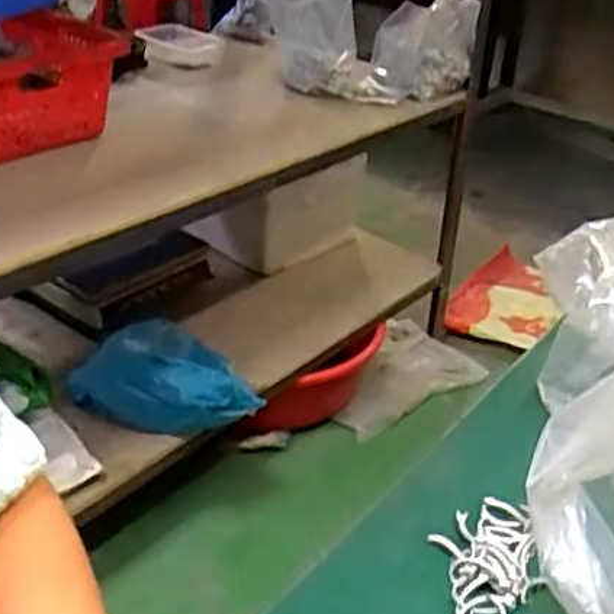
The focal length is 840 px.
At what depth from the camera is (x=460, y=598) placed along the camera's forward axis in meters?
0.40

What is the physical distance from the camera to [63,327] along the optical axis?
1.48 metres

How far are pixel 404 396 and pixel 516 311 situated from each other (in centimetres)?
41.6

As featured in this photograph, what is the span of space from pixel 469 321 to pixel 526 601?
1.49 metres

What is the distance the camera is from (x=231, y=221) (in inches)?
65.91

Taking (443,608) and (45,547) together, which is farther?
(443,608)

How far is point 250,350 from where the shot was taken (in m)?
1.49

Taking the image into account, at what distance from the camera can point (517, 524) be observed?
1.455 feet

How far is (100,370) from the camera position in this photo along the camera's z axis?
1232 millimetres

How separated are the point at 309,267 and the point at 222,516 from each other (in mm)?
495

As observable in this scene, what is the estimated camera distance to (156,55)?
1616 millimetres

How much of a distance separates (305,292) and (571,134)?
1458 millimetres

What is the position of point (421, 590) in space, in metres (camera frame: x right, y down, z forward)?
(0.055, 0.136, 0.412)

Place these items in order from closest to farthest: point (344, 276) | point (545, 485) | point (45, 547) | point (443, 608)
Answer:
point (45, 547)
point (545, 485)
point (443, 608)
point (344, 276)

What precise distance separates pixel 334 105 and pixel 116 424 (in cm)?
62.3

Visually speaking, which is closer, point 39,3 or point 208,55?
point 39,3

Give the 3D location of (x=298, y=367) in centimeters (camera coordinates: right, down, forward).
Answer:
(-1.5, 10.7, 149.7)

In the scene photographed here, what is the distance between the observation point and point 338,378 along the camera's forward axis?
1.51 meters

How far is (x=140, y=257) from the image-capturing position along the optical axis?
141.6cm

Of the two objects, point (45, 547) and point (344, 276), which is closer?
point (45, 547)

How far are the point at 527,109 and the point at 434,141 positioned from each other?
1.856ft

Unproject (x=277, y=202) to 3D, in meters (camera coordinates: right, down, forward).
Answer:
(-0.056, -0.202, 1.624)

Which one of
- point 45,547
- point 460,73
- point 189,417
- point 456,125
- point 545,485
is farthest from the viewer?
point 456,125
